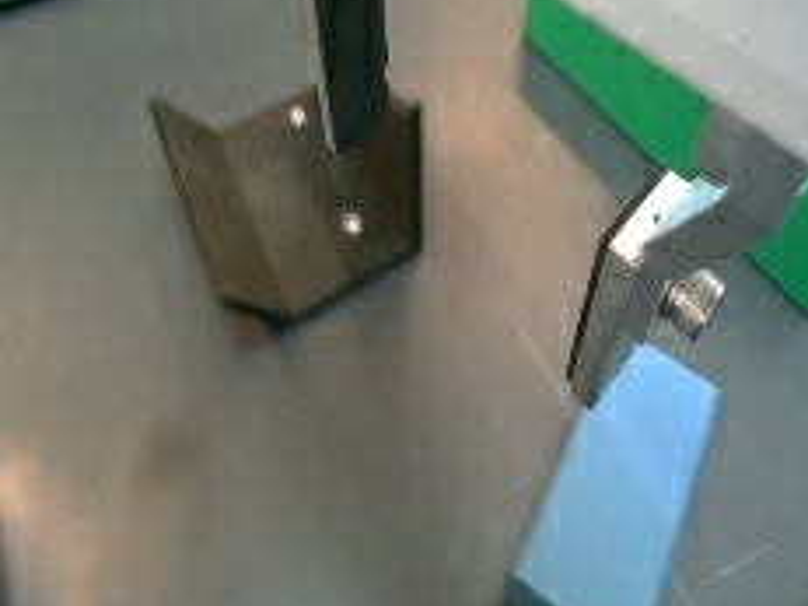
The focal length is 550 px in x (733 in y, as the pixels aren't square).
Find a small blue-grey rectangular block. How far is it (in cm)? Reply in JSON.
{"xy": [592, 576], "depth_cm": 20.0}
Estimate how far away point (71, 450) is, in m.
0.250
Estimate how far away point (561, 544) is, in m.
0.204
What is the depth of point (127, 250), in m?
0.299
